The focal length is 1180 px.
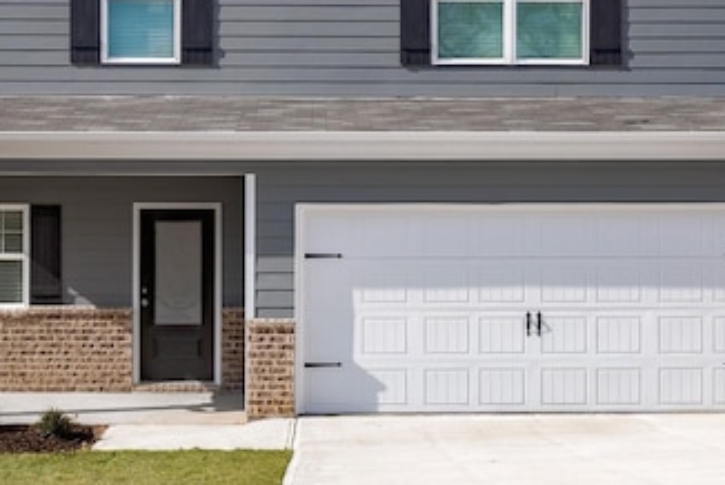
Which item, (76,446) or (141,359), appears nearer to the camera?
(76,446)

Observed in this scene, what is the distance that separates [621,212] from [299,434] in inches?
164

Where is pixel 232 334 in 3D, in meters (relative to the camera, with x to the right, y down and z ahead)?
(-1.56, 1.10, 14.21)

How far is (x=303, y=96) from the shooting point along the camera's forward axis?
13.6m

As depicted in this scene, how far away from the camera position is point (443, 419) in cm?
1230

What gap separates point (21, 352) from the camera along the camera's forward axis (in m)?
14.0

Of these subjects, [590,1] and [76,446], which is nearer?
[76,446]

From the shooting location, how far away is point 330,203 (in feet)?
40.2

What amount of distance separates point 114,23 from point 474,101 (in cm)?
429

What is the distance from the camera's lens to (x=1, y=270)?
551 inches

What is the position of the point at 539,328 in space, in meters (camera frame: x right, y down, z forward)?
(1.85, 0.89, 12.59)

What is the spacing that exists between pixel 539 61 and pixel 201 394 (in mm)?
5564

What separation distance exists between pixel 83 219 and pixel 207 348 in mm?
2160

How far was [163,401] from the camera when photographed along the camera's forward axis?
13.4m

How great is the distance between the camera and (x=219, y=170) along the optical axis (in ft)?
39.9

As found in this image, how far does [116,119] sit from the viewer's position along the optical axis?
12260mm

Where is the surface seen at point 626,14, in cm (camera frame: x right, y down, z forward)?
(310, -268, 1387)

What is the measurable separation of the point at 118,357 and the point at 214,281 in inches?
56.6

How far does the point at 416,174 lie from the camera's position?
1233cm

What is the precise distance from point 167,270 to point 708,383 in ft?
20.6

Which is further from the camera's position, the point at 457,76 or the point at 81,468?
the point at 457,76
